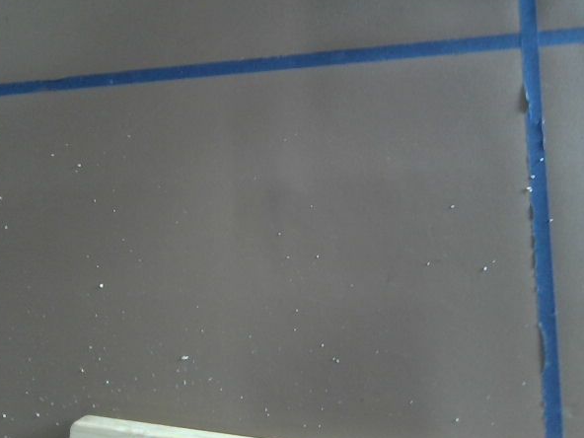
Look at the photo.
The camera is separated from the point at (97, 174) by 13.3 in.
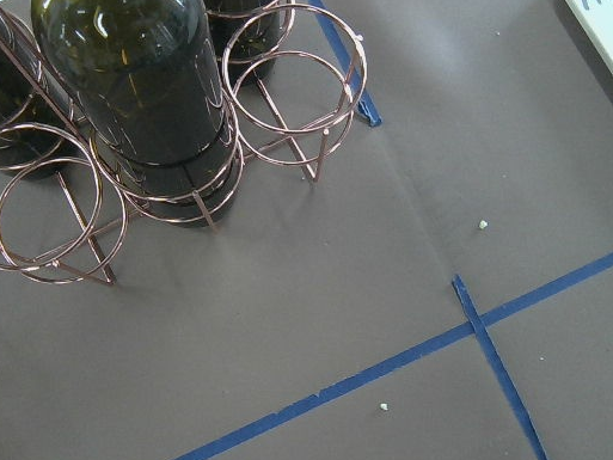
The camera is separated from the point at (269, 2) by 14.6 in.
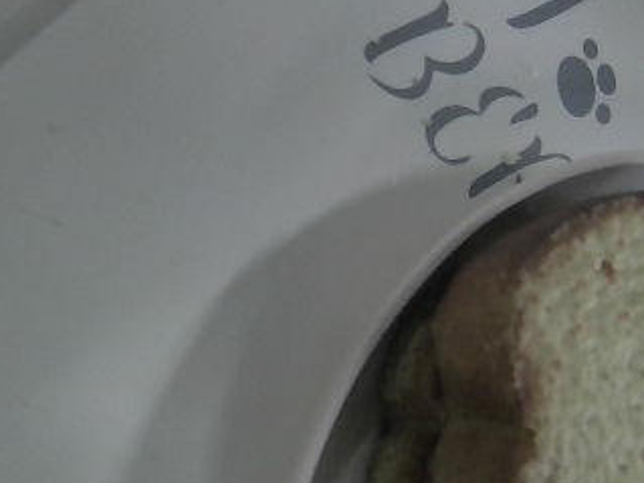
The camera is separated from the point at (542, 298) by 6.5 in.
